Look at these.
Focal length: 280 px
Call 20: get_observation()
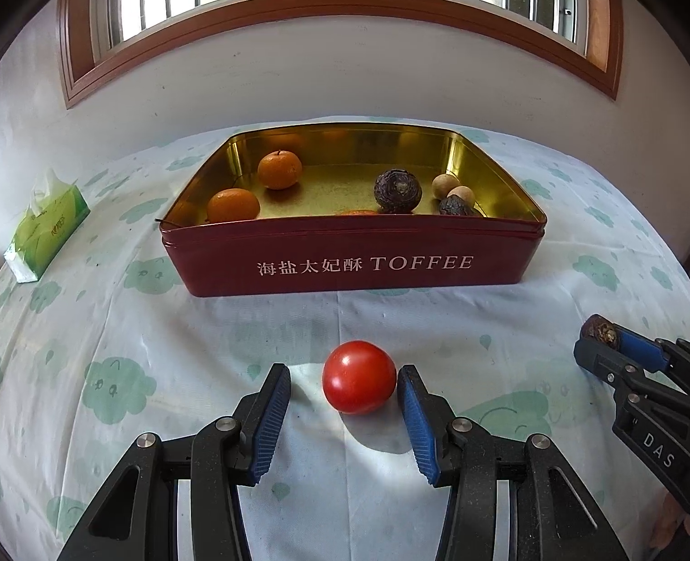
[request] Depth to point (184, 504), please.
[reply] ~3.0 inches
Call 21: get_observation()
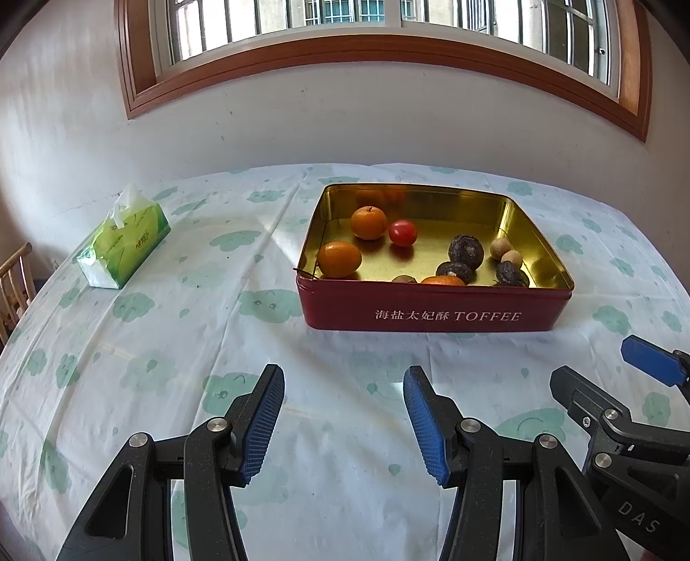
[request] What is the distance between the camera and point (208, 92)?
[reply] ~20.7 inches
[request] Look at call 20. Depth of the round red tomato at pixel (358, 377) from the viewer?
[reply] ~4.0 inches
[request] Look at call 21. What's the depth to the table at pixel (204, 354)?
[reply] ~8.1 inches
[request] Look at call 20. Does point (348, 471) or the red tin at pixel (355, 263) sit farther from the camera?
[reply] the red tin at pixel (355, 263)
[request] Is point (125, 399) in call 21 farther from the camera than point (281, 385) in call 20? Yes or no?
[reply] yes
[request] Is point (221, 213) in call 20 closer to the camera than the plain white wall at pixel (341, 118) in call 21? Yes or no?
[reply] yes
